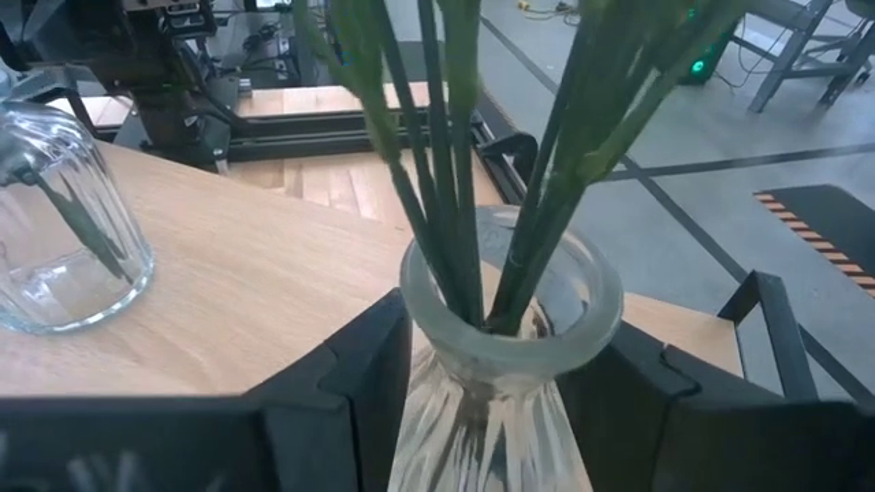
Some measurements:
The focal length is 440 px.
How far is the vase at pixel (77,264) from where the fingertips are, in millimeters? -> 176
